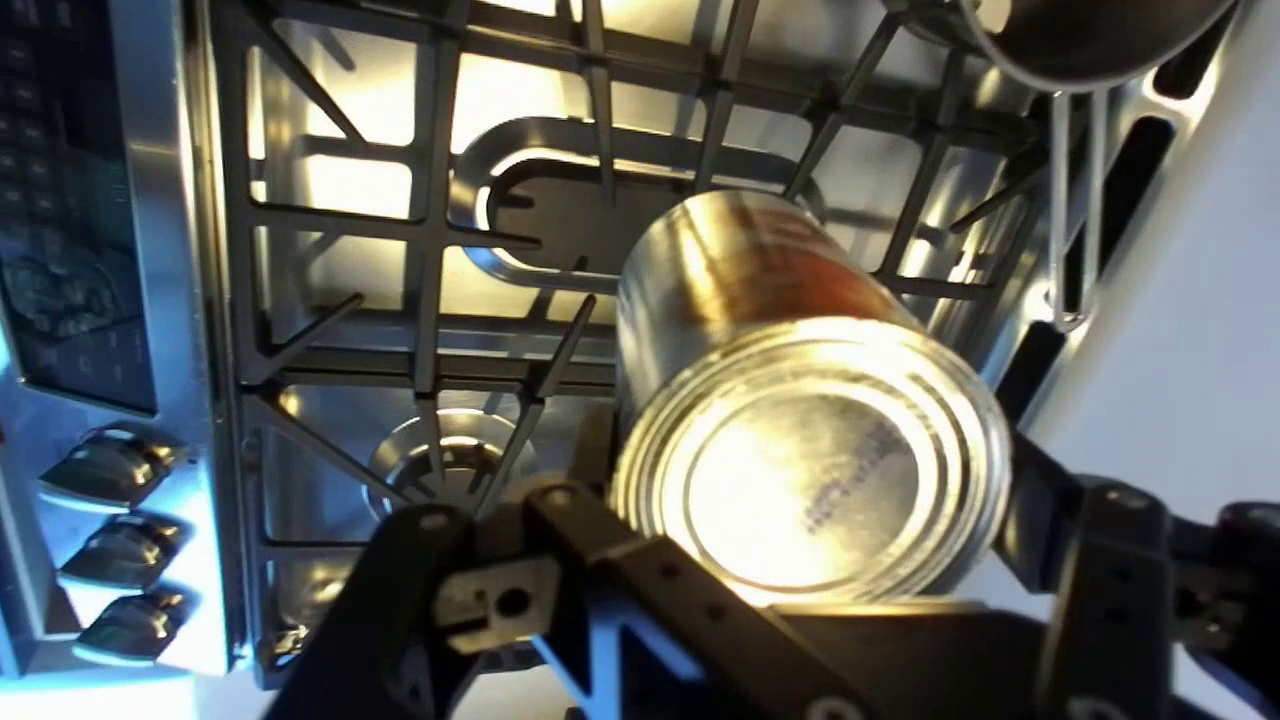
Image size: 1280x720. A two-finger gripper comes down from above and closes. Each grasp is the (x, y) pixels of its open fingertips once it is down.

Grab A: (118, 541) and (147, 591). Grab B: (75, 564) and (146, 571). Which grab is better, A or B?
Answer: A

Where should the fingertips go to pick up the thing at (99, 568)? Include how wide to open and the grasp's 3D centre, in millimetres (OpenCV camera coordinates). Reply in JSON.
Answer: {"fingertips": [[90, 535], [122, 600]], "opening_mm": 59, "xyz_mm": [-353, 135, 482]}

